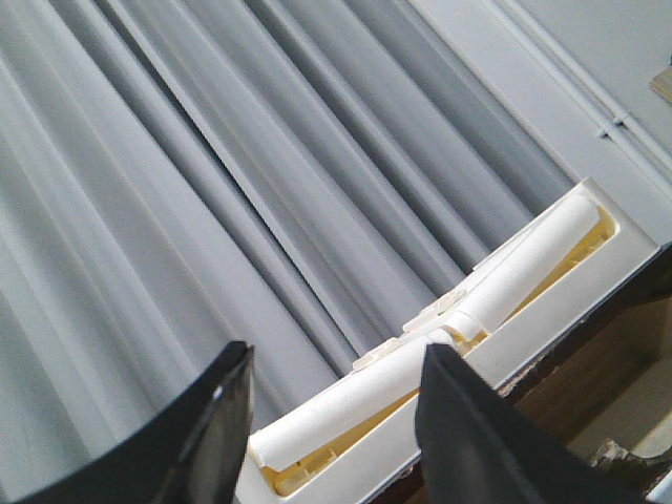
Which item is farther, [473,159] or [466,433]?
[473,159]

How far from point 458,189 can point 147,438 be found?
1.01 metres

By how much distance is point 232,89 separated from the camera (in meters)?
0.99

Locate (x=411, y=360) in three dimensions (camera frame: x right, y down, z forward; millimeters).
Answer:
(49, 85, 340)

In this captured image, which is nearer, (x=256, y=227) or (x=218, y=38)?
(x=256, y=227)

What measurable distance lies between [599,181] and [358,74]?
543mm

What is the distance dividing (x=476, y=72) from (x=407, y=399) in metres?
0.94

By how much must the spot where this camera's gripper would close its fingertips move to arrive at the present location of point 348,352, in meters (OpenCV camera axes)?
(0.020, 0.170, 0.752)

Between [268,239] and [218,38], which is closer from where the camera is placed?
[268,239]

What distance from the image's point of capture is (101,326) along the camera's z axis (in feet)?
2.86

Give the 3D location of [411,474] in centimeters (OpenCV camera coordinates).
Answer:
(4.3, 14.2, 30.5)

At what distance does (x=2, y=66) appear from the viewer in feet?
3.14

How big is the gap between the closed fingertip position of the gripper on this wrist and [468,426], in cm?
4.1

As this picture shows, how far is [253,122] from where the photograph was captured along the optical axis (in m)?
0.99

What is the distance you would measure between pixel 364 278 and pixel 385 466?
62.7 cm

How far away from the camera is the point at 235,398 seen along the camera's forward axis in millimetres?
97

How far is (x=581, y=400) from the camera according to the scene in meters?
0.40

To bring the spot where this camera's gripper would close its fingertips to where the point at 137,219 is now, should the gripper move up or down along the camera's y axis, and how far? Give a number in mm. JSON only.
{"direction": "up", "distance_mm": 53}

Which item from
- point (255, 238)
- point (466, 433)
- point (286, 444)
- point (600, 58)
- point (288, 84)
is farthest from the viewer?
point (600, 58)

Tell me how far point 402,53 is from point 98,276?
2.473ft

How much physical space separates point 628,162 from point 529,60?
0.974 feet

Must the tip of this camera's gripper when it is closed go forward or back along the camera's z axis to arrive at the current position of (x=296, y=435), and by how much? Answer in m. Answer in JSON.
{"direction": "forward", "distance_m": 0.201}

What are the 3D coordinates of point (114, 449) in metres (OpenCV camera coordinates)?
(-0.030, 0.030, 0.071)

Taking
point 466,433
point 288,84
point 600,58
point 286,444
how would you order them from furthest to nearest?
point 600,58 → point 288,84 → point 286,444 → point 466,433

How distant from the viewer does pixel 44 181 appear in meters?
0.94

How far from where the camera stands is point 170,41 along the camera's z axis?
102.1cm

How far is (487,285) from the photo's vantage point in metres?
0.36
